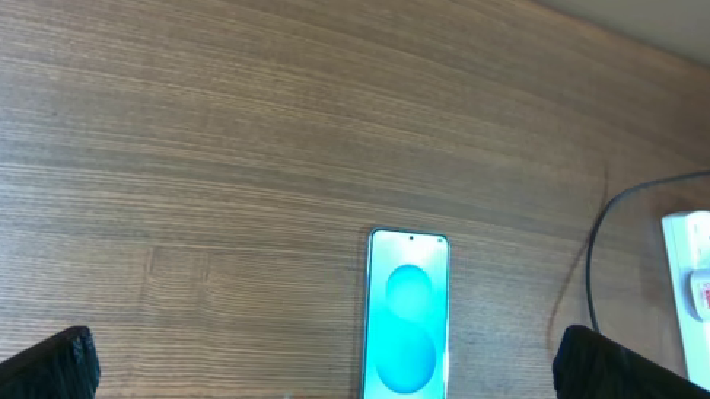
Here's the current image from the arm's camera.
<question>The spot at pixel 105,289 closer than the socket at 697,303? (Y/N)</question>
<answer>Y</answer>
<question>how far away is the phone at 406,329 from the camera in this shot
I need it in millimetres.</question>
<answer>364 millimetres</answer>
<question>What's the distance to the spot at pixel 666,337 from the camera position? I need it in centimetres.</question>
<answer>48.9 centimetres</answer>
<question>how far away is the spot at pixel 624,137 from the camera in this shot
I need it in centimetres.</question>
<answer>50.8 centimetres</answer>
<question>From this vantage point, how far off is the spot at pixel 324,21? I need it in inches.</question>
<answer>15.1 inches</answer>
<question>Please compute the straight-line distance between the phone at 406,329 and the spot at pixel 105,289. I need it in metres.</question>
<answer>0.213 metres</answer>
